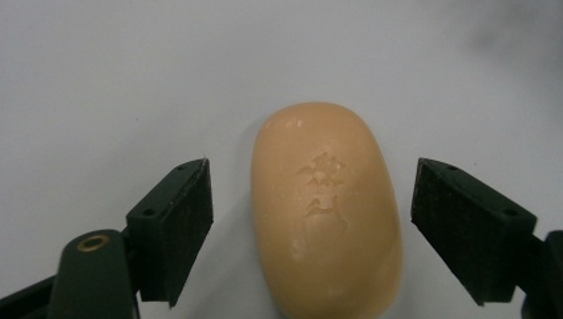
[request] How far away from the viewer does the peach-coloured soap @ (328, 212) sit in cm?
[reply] about 10.9 centimeters
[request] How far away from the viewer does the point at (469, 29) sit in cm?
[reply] about 17.7 centimeters
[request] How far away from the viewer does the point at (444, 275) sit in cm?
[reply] about 12.4 centimeters
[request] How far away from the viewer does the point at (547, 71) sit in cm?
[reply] about 16.5 centimeters
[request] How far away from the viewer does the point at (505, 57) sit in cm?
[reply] about 16.9 centimeters
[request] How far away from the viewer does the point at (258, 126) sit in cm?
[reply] about 14.9 centimeters
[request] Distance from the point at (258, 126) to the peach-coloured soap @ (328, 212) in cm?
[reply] about 6.2 centimeters
